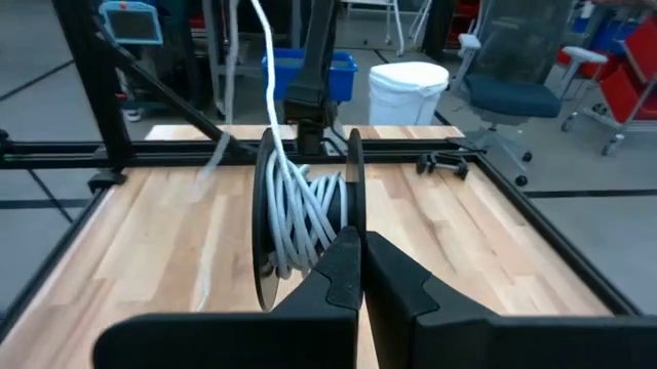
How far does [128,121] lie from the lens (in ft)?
7.737

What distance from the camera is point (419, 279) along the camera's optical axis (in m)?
0.071

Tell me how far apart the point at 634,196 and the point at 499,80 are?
110.1 centimetres

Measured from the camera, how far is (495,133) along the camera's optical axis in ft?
7.221

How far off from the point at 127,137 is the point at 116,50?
157 millimetres

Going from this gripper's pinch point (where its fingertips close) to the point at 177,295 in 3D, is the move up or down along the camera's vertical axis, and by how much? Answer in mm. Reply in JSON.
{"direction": "down", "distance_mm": 118}

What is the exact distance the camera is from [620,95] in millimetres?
2434

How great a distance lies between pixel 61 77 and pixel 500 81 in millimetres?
3609

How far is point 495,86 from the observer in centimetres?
200.7

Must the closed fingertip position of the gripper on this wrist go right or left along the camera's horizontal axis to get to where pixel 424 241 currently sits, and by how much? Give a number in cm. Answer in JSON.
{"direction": "right", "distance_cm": 13.7}

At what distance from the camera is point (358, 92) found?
3080 mm

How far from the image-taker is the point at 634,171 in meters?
2.303

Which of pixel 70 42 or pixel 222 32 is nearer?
pixel 70 42

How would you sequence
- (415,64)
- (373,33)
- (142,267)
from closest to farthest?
(142,267)
(415,64)
(373,33)

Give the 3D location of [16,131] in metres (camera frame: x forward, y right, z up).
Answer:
(2.167, -2.059, 0.358)

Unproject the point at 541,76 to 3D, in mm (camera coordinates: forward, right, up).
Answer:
(2055, 1317, 685)

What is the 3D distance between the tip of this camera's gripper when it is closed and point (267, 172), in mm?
44

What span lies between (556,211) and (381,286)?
220.2 cm

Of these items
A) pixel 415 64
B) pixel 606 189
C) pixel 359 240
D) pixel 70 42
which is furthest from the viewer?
pixel 606 189

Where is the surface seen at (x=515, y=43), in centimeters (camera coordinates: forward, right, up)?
(204.8, 115.3, 88.7)

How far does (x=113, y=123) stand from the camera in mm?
580

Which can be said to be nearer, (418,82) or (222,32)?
(418,82)

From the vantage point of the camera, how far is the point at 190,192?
0.582m

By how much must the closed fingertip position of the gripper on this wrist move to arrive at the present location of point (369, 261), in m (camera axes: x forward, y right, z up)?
(-0.021, 0.000, -0.002)

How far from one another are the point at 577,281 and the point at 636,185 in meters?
2.361

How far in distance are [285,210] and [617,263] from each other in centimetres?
203.1

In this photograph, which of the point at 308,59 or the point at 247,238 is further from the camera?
the point at 308,59
